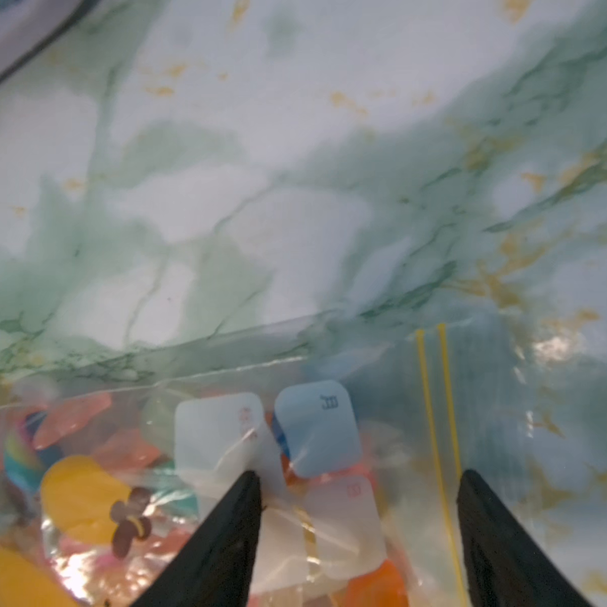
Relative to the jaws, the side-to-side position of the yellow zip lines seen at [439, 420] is 2.5 cm right.
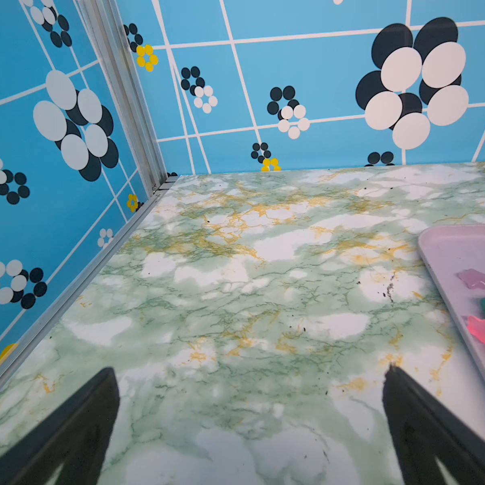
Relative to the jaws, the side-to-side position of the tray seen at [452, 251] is 21.0 cm right.
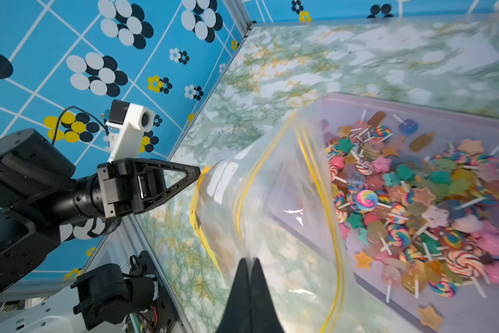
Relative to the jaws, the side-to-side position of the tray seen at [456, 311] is 24.3 cm right.
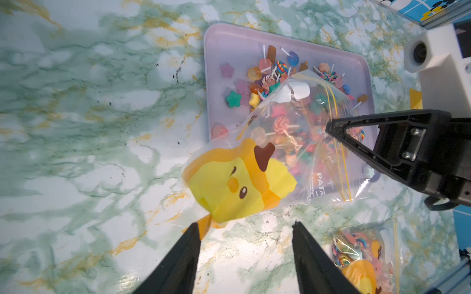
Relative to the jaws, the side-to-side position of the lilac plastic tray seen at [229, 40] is 2.2 cm left.
